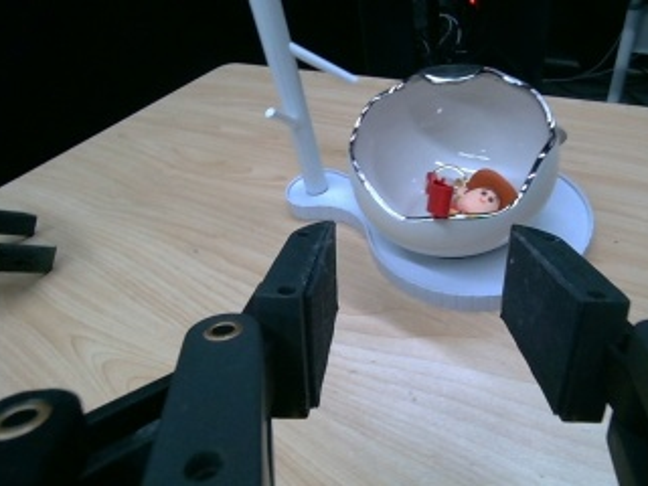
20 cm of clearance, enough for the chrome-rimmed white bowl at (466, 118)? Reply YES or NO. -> YES
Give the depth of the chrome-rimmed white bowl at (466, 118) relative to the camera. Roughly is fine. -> I'd say 33 cm.
